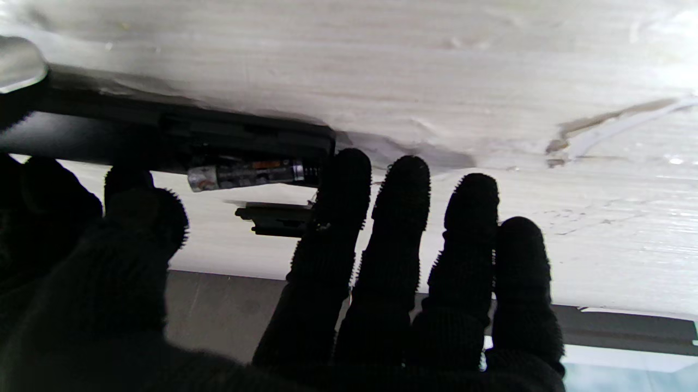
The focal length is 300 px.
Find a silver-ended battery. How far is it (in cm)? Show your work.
Position in the image: (268, 172)
Opposite edges: (188, 180), (303, 168)
Apparent size = sqrt((303 - 188)^2 + (180 - 168)^2) = 116 px
Physical size ≈ 4.1 cm
Distance = focal length * physical size / apparent size = 300 * 4.1 / 116 = 10.6 cm
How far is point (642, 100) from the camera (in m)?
0.081
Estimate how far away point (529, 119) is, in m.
0.092
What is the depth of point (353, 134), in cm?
10.3
